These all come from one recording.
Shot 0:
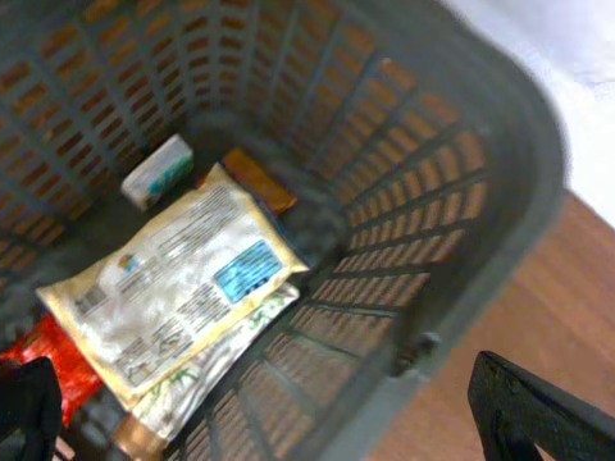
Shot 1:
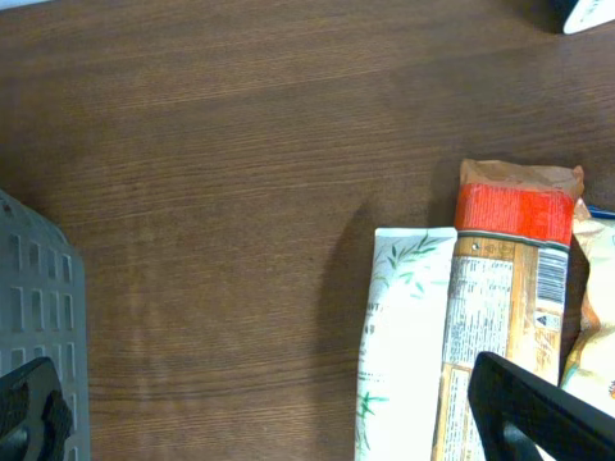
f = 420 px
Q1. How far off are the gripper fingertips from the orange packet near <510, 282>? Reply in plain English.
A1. The separation between the fingertips and the orange packet near <510, 282> measures 27.2 cm.

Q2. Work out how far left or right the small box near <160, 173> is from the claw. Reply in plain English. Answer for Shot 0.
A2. The left/right gap between the gripper fingers and the small box near <160, 173> measures 10.4 cm to the left.

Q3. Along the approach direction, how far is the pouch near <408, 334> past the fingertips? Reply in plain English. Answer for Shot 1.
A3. For the fingertips to be even with the pouch near <408, 334>, the arm must advance 16.4 cm.

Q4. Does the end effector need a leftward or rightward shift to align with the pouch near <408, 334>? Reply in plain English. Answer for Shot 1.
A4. The lateral correction needed for the pouch near <408, 334> is to the right.

